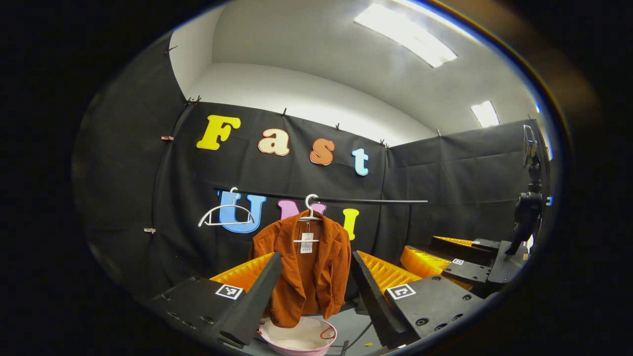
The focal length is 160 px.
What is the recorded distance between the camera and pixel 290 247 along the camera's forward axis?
468mm

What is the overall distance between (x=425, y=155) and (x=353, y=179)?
0.683 meters

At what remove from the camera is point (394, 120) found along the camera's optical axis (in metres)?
2.257

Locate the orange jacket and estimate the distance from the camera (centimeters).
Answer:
(301, 270), 51.0 centimeters

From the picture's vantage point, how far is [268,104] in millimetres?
1668

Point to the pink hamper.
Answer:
(299, 337)

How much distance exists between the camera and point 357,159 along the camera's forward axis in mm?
1326

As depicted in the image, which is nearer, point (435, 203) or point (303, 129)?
point (435, 203)

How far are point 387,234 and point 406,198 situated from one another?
0.392m

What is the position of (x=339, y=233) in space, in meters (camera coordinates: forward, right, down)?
(0.583, 0.095, 0.238)

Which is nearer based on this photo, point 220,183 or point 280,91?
point 220,183

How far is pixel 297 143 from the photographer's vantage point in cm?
122.3

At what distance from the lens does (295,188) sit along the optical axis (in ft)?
3.664

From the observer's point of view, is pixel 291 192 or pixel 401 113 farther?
pixel 401 113

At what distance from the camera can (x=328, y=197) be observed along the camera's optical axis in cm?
118.4

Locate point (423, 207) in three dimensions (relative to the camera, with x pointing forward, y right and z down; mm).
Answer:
(975, 808, 236)

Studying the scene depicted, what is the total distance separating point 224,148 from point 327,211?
3.064 ft

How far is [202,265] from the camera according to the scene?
29.19 inches

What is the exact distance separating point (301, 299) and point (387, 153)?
145.0 centimetres
